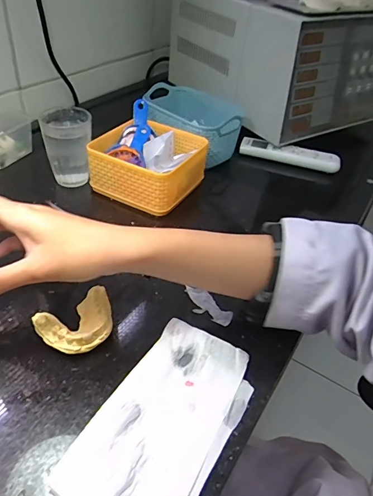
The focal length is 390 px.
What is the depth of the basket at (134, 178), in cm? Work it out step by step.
Opposite edges: (88, 163), (205, 163)
Physical span ≈ 16.8 cm
Span in the image = 205 − 88 = 117 px
Depth = focal length × physical span / span in the image = 390 × 16.8 / 117 = 56.0 cm
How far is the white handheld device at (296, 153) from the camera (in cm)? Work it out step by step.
Opposite edges: (240, 145), (340, 165)
Physical span ≈ 18.7 cm
Span in the image = √((340 − 240)² + (165 − 145)²) = 102 px
Depth = focal length × physical span / span in the image = 390 × 18.7 / 102 = 71.5 cm
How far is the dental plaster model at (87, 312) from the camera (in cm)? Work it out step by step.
Opposite edges: (37, 334), (109, 301)
Physical span ≈ 7.3 cm
Span in the image = √((109 − 37)² + (334 − 301)²) = 79 px
Depth = focal length × physical span / span in the image = 390 × 7.3 / 79 = 36.0 cm
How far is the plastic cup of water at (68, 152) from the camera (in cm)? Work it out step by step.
Opposite edges: (65, 107), (65, 187)
Physical span ≈ 11.1 cm
Span in the image = 187 − 107 = 80 px
Depth = focal length × physical span / span in the image = 390 × 11.1 / 80 = 54.1 cm
